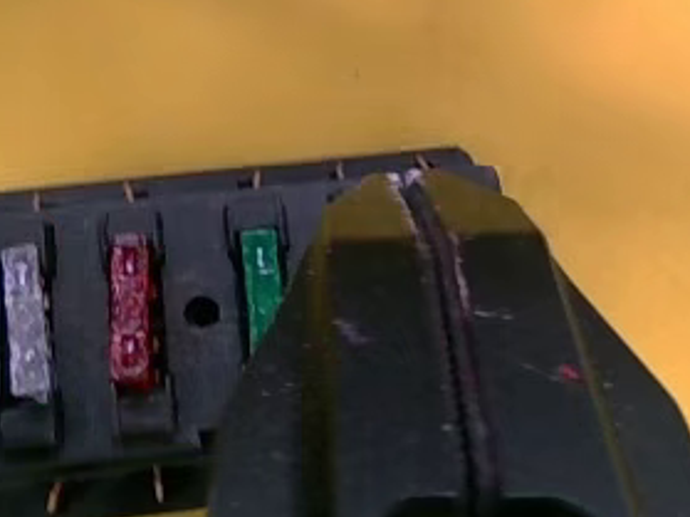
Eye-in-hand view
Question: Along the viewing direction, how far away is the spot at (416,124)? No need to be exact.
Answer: 16 cm

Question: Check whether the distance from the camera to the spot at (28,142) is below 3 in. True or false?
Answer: False

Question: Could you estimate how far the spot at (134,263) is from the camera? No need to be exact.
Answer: 14 cm

